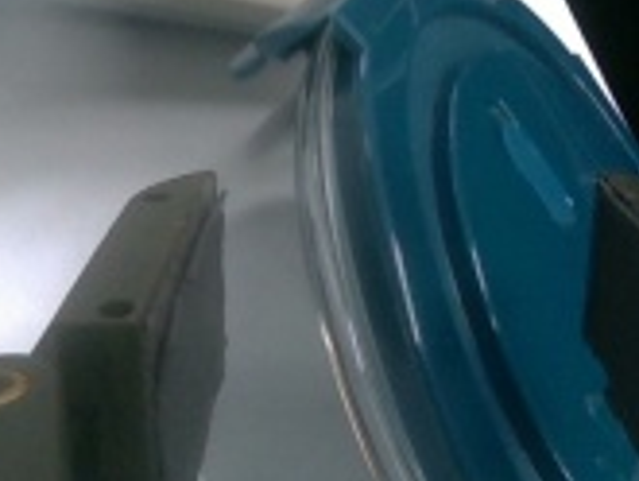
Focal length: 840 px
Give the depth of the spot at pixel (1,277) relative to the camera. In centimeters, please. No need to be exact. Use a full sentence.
Along the camera's viewing axis, the spot at pixel (1,277) is 14 cm out.
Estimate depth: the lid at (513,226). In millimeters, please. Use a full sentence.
The lid at (513,226) is at a depth of 132 mm.
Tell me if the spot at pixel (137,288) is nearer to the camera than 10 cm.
Yes
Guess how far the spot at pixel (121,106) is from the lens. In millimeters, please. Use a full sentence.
The spot at pixel (121,106) is at a depth of 174 mm.
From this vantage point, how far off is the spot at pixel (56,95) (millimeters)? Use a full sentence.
The distance from the camera to the spot at pixel (56,95) is 162 mm.
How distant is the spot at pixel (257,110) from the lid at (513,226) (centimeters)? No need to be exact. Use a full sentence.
Going straight from the lid at (513,226) to the spot at pixel (257,110) covers 9 cm.
